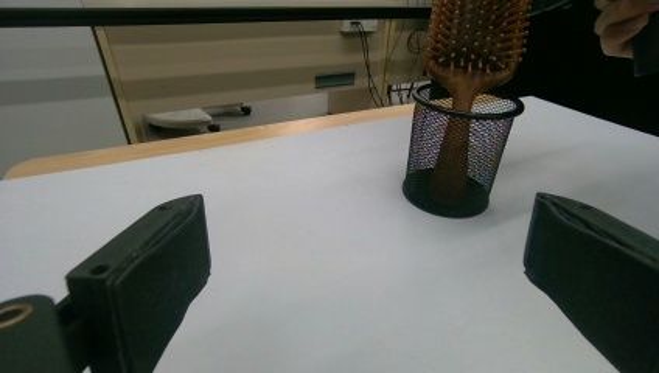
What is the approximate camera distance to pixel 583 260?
0.240 feet

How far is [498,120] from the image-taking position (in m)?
0.254

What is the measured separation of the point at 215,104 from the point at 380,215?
4.183 ft

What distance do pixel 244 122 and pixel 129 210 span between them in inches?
71.36

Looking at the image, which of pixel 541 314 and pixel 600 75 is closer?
pixel 541 314

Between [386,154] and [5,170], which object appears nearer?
[386,154]

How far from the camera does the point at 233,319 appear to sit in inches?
8.09

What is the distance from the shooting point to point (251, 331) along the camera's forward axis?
198mm

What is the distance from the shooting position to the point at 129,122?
4.126 feet

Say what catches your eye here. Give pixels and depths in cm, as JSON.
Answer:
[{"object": "brush", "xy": [470, 38], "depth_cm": 28.6}, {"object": "cup", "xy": [457, 163], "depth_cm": 27.6}]

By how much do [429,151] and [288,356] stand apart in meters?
0.191

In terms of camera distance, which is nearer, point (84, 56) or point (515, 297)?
point (515, 297)

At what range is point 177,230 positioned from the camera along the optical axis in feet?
0.244

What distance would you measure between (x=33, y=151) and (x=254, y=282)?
134.0 cm

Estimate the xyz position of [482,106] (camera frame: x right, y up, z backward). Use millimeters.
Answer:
(137, 72, -301)

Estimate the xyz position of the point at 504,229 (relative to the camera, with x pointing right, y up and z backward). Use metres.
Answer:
(0.149, -0.036, -0.288)

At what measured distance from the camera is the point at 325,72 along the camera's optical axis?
1539 mm

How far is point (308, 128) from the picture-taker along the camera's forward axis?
0.503 meters
